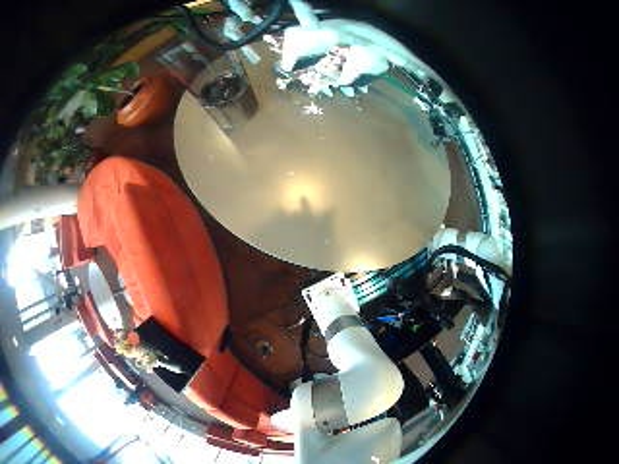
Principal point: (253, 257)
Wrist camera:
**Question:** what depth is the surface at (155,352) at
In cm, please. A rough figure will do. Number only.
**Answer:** 52

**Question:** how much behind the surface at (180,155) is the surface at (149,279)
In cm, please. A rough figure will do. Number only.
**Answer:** 28

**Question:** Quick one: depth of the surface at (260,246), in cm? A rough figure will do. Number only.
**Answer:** 32

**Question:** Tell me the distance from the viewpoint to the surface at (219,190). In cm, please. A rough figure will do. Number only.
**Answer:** 32

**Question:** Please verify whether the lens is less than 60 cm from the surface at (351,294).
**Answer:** yes

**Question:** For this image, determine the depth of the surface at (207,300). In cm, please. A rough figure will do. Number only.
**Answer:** 85

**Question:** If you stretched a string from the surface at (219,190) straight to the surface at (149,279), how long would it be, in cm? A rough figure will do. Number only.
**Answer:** 56

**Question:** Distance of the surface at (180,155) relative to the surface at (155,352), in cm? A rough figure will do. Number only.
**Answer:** 80

